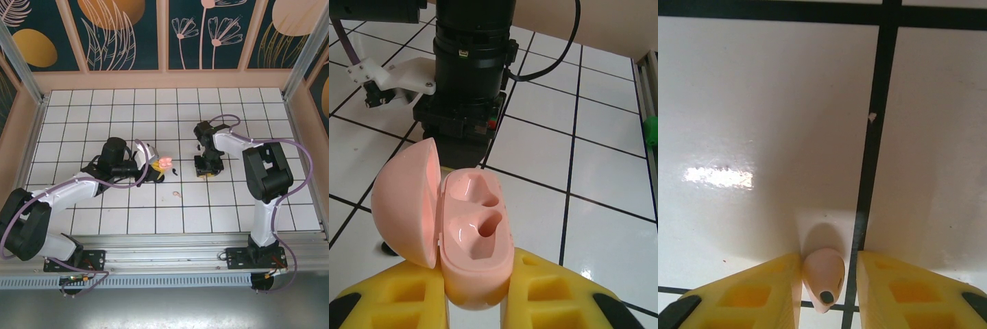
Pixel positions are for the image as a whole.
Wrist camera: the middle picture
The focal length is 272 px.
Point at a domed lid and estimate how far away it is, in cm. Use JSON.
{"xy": [408, 201], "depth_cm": 6.5}
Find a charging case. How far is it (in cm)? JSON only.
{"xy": [476, 247], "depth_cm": 7.9}
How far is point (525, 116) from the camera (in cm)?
38.1
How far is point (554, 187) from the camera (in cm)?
30.7
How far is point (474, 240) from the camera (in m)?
0.080
